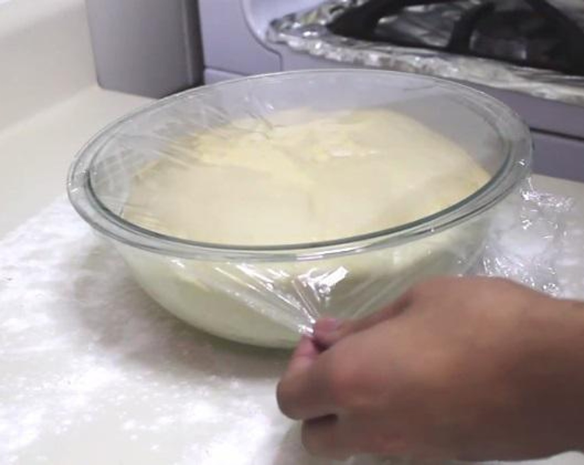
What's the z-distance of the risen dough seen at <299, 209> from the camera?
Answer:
82.0 centimetres
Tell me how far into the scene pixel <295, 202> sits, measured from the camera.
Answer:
82.9 centimetres
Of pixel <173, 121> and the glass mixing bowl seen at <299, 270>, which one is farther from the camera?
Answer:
Pixel <173, 121>
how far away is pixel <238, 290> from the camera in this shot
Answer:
76.7 centimetres
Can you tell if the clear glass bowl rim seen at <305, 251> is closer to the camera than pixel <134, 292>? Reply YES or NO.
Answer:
YES
